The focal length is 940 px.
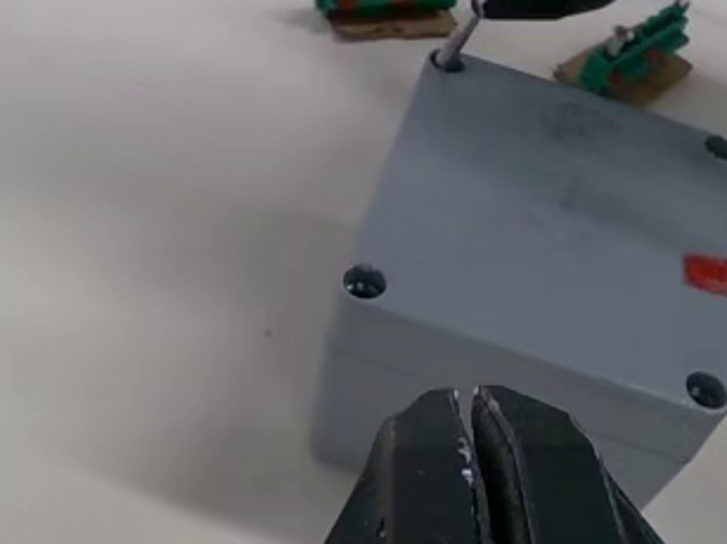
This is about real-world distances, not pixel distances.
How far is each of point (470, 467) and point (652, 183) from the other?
120 mm

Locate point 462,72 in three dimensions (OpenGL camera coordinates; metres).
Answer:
(0.020, 0.039, -0.187)

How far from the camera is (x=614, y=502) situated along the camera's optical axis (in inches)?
2.74

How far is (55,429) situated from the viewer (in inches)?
7.59

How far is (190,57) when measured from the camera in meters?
0.277

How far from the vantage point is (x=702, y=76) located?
315mm

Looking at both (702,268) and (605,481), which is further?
(702,268)

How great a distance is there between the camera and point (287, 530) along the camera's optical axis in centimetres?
18.6

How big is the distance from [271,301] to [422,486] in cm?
15.4

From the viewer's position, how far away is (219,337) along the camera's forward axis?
8.42 inches

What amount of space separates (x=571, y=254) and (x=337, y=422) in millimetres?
54

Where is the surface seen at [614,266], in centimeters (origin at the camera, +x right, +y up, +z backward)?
(4.6, 0.1, -16.8)

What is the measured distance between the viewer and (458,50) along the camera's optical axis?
0.190 metres

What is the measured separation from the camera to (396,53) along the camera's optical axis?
294 mm

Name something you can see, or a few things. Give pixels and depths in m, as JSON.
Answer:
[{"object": "box", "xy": [543, 254], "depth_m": 0.168}]

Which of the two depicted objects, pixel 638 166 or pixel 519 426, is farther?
pixel 638 166
